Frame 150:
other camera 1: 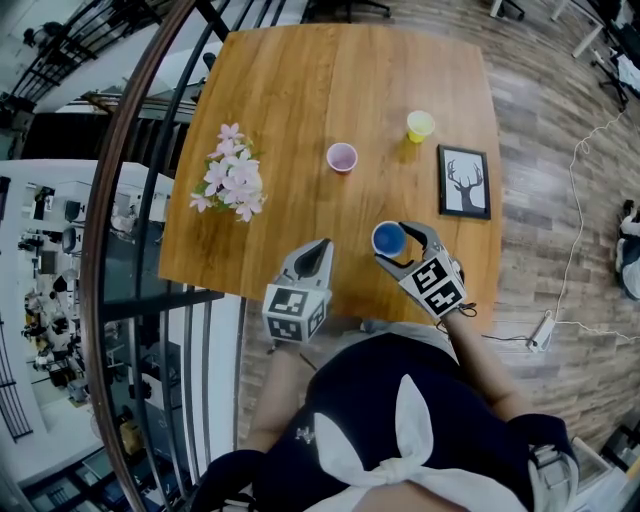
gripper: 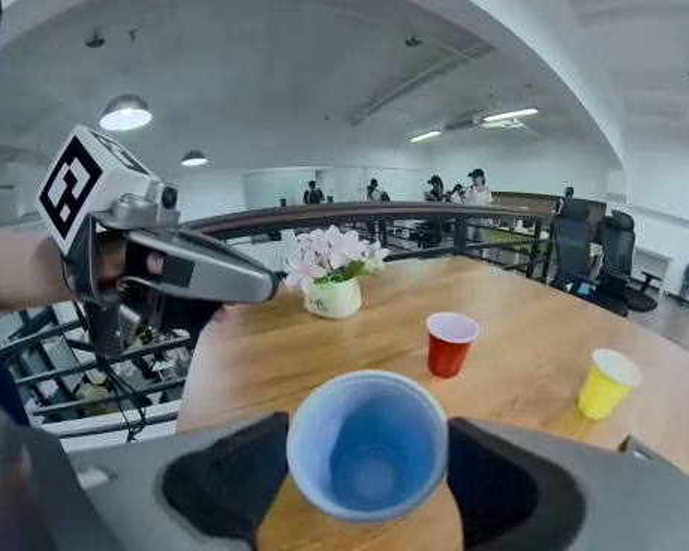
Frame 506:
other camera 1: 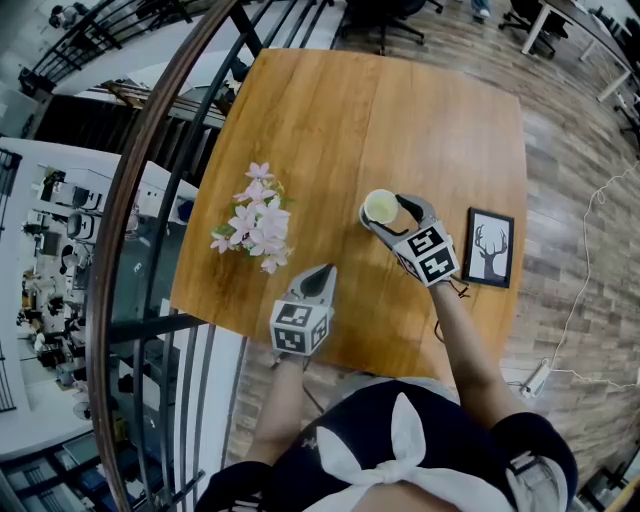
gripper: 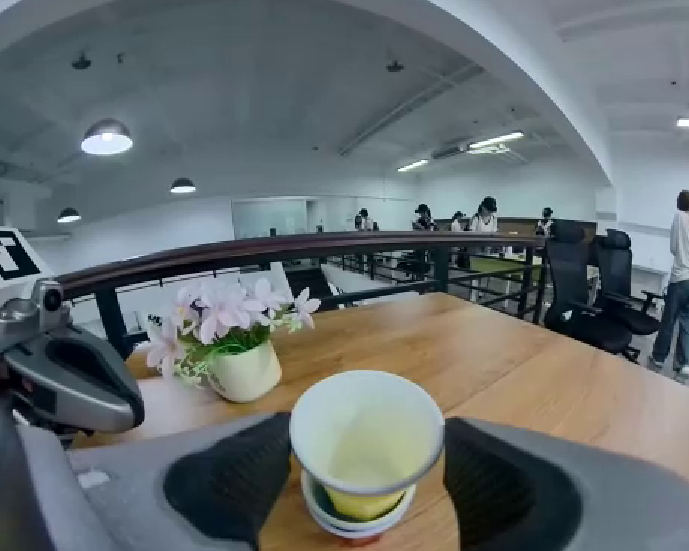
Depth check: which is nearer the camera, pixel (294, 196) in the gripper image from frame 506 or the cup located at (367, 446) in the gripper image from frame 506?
The cup located at (367, 446) in the gripper image from frame 506 is closer.
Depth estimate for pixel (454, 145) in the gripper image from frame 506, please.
About 4.53 m from the camera.
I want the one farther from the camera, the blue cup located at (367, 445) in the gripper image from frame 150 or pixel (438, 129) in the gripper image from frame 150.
Pixel (438, 129) in the gripper image from frame 150 is further.
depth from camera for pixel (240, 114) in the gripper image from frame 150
It's 4.31 m away.
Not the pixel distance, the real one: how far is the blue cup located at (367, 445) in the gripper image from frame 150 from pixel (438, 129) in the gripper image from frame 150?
Roughly 6.71 m in a straight line.
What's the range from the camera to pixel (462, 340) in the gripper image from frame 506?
0.45 m, roughly.
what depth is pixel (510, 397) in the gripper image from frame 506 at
Approximately 0.26 m.
